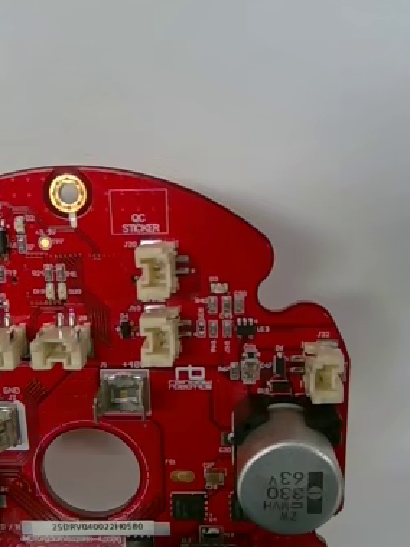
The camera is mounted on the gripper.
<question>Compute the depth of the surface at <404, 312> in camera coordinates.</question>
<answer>4.9 inches</answer>
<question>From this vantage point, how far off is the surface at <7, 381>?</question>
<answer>4.0 inches</answer>
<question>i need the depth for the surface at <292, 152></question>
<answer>4.5 inches</answer>
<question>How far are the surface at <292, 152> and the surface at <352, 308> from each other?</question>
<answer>1.4 inches</answer>
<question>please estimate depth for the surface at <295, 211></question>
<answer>4.6 inches</answer>
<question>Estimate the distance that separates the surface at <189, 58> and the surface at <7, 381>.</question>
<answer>2.7 inches</answer>
